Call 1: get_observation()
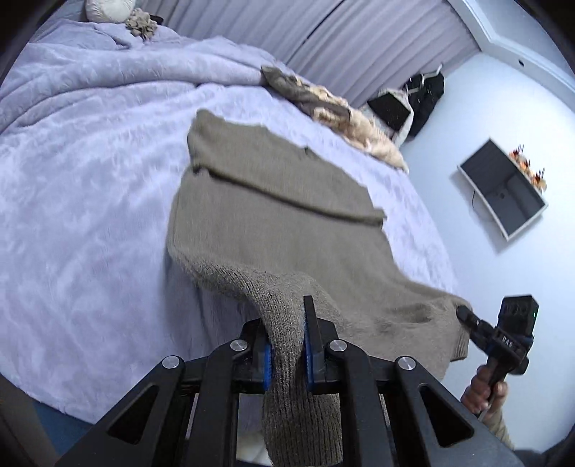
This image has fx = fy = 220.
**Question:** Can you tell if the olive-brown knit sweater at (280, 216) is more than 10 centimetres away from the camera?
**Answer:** Yes

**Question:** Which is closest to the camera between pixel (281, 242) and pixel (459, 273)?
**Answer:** pixel (281, 242)

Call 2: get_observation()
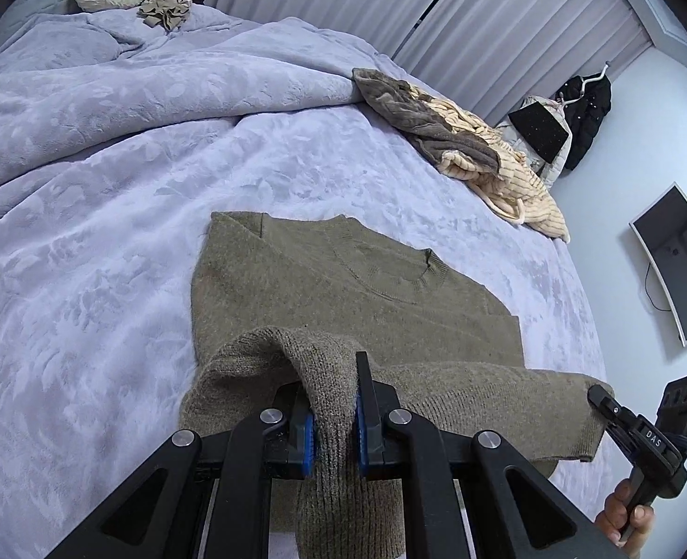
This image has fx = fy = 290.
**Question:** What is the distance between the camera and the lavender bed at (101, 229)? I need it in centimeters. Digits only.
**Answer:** 19.5

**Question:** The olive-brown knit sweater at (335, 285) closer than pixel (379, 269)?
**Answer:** Yes

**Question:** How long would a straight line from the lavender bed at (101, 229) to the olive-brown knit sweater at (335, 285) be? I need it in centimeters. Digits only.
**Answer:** 23.8

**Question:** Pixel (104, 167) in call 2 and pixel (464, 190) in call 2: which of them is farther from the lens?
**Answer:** pixel (464, 190) in call 2

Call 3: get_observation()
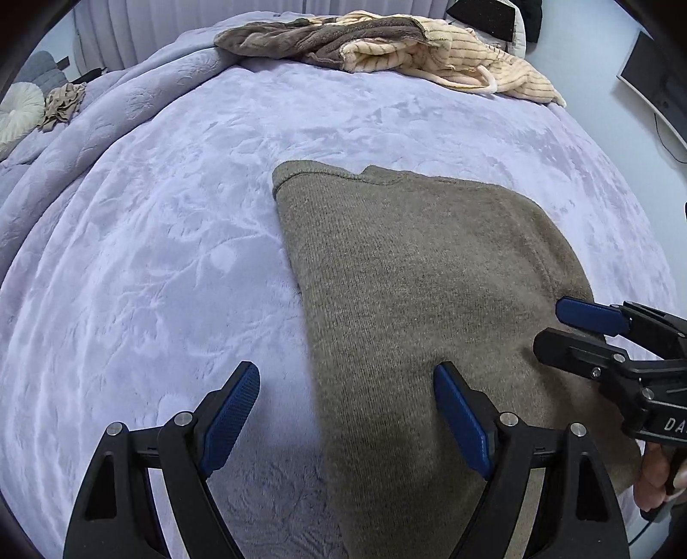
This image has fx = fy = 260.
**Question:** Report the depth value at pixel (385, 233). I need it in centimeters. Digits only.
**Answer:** 13.8

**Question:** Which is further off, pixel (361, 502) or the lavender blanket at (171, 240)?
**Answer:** lavender blanket at (171, 240)

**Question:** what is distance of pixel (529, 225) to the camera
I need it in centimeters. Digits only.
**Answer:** 15.9

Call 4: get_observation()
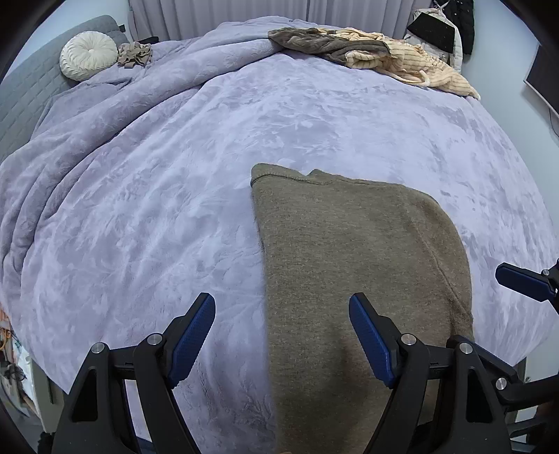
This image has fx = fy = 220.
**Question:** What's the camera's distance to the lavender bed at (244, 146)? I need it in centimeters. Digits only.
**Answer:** 29.9

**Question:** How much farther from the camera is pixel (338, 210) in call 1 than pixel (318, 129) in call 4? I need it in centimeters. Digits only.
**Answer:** 7.6

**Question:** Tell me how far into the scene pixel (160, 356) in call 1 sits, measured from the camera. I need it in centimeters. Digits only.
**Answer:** 14.6

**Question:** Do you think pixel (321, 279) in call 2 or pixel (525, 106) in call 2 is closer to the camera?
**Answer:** pixel (321, 279) in call 2

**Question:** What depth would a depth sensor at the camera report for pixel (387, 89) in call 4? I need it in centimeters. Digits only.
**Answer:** 38.0

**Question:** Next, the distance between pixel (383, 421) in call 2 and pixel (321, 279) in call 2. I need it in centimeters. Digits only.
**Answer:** 20.7

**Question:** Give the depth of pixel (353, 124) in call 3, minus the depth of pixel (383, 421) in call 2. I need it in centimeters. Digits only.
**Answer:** 15.5

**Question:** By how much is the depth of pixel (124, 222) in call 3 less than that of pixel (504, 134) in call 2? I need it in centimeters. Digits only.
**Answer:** 135.5

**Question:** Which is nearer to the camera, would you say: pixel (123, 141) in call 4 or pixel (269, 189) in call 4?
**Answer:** pixel (269, 189) in call 4

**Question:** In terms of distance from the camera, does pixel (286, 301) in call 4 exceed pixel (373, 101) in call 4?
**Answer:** No

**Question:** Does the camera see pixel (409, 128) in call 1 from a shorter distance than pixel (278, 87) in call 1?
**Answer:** No

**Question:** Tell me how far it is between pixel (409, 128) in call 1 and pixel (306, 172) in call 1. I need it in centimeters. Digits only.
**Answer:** 186.9

